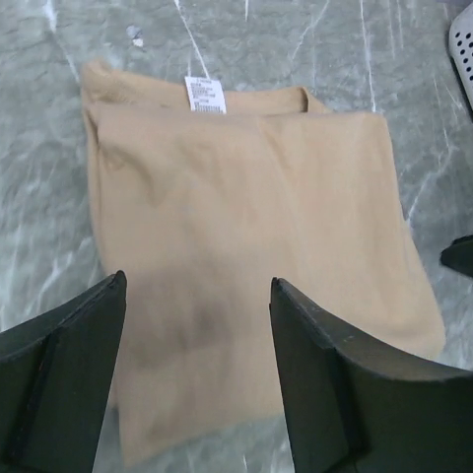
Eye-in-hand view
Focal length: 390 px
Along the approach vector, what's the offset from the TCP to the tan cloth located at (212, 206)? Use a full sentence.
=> Projected onto the approach axis, the distance from the fingertips to the tan cloth located at (212, 206) comes to 9.2 cm.
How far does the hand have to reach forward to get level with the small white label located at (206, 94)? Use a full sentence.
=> The along-axis distance from the fingertips to the small white label located at (206, 94) works out to 19.0 cm.
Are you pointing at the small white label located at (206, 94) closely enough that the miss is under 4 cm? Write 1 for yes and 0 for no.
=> 1
